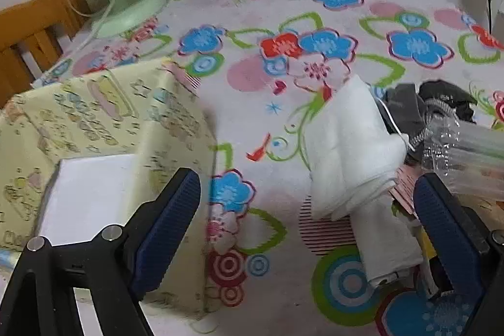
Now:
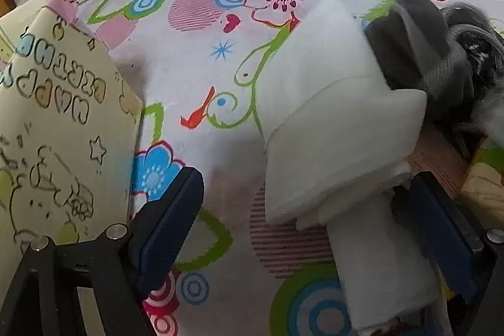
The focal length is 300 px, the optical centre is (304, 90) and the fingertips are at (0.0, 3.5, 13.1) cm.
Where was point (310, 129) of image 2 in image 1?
[341, 159]
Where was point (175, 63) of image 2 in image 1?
[237, 115]
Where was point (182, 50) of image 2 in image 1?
[242, 106]
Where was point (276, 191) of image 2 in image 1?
[318, 198]
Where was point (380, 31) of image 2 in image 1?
[385, 97]
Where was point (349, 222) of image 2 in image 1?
[363, 211]
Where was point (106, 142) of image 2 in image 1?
[201, 165]
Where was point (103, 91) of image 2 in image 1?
[199, 130]
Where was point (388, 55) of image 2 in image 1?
[389, 112]
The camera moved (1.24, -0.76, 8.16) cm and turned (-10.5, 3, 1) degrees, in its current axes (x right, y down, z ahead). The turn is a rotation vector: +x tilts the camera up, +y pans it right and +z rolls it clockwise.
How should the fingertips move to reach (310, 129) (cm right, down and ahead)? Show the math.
Same point in image 1: (341, 159)
Lens distortion: too large to triangulate
Depth by eye: about 10.7 cm
Right of the camera = (x - centre x) * depth / focal length = (310 - 304) * 10.7 / 300 = 0.2 cm
Down from the camera = (y - centre y) * depth / focal length = (129 - 90) * 10.7 / 300 = 1.4 cm
From the fingertips = (right, down, depth) - fingertips = (0.2, 1.4, 10.7) - (0.0, 3.5, 13.1) = (0.2, -2.1, -2.4) cm
Between the fingers? no
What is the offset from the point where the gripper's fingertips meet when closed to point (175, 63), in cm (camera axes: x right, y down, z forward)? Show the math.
Same point in image 1: (237, 115)
Lens distortion: too large to triangulate
Depth by eye: about 19.7 cm
Right of the camera: about -9.1 cm
Down from the camera: about -1.9 cm
From the fingertips = (right, down, depth) - fingertips = (-9.1, -1.9, 19.7) - (0.0, 3.5, 13.1) = (-9.1, -5.4, 6.6) cm
Between the fingers? no
